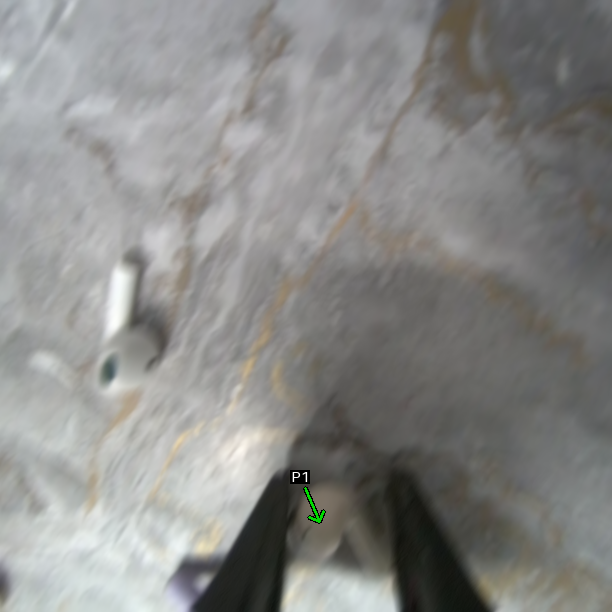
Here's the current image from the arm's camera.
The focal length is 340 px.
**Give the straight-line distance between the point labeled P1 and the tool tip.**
0.3 in.

